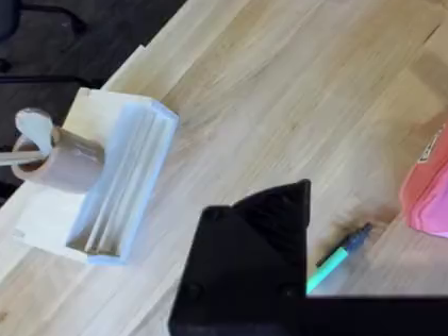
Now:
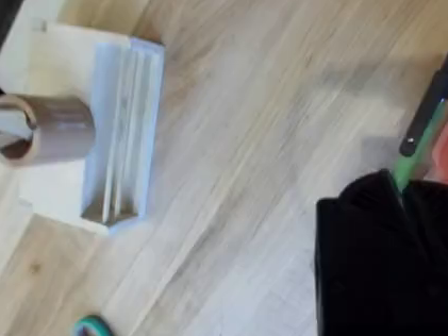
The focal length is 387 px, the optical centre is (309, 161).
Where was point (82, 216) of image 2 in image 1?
[67, 245]
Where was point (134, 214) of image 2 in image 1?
[116, 255]
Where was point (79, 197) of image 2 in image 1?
[69, 227]
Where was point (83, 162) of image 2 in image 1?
[83, 196]
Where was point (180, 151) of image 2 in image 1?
[172, 200]
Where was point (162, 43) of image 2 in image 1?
[178, 113]
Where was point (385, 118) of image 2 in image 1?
[355, 171]
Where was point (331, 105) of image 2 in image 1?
[309, 161]
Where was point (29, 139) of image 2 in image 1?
[45, 158]
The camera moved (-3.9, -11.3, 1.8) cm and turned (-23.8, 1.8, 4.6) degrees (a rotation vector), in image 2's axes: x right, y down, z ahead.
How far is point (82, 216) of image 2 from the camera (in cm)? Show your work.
Match in image 1: (67, 245)
Lens distortion: small
Corrected for the turn = (67, 245) rotated by (23.8, -1.8, -4.6) degrees = (54, 102)
Shift in y = 102 - 216 = -114 px
Pixels from centre = 102 - 161 = -59 px
Depth = (focal length * move down - pixels from centre * move ahead) / shift = (387 * (-11.3) - (-59) * 1.8) / (-114) = (-4373.1 - (-106.2)) / (-114) = -4266.9 / (-114) = 37.4 cm
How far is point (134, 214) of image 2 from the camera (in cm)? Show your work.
Match in image 1: (116, 255)
Lens distortion: small
Corrected for the turn = (116, 255) rotated by (23.8, -1.8, -4.6) degrees = (106, 108)
Shift in y = 108 - 214 = -106 px
Pixels from centre = 108 - 161 = -53 px
Depth = (focal length * move down - pixels from centre * move ahead) / shift = (387 * (-11.3) - (-53) * 1.8) / (-106) = (-4373.1 - (-95.4)) / (-106) = -4277.7 / (-106) = 40.4 cm
